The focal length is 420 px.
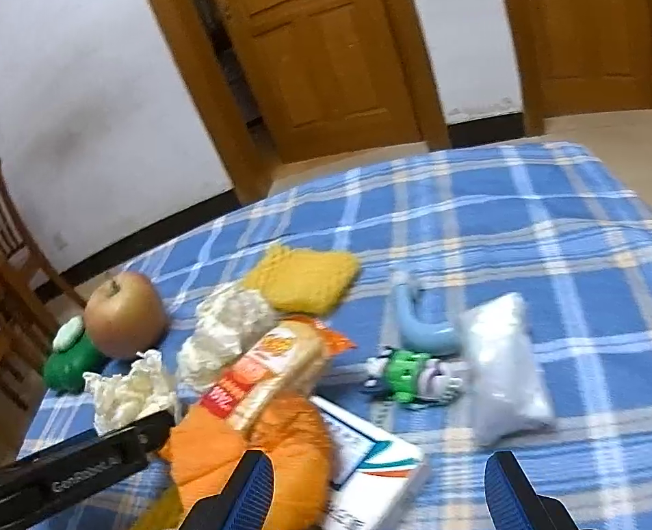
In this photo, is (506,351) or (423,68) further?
(423,68)

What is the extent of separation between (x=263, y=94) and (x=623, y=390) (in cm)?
221.0

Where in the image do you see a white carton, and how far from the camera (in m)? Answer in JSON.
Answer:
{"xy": [371, 490], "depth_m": 0.144}

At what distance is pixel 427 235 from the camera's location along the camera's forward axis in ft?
0.990

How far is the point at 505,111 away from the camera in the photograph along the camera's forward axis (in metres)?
1.660

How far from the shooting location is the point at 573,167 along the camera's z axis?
1.042ft

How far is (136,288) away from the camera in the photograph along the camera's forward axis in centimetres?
30.2

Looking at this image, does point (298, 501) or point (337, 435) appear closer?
point (298, 501)

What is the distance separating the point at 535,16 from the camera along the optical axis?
1.548 m

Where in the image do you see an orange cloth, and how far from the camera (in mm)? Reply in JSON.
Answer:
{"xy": [299, 472], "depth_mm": 138}

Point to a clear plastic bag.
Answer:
(505,360)

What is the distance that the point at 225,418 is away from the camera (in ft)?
0.565

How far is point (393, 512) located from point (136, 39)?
193.3 cm

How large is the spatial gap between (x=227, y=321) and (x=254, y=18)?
6.771 feet

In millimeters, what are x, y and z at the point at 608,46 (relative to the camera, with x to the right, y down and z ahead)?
(1312, -1184, 1562)

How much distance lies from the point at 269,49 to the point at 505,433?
2134mm

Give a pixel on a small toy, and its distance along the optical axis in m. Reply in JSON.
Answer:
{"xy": [412, 377], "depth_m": 0.186}

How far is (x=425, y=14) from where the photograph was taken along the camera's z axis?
1.444 meters

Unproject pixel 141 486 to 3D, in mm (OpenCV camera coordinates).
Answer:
(-114, 122, 207)

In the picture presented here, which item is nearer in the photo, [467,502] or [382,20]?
[467,502]

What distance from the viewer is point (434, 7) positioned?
142.2cm
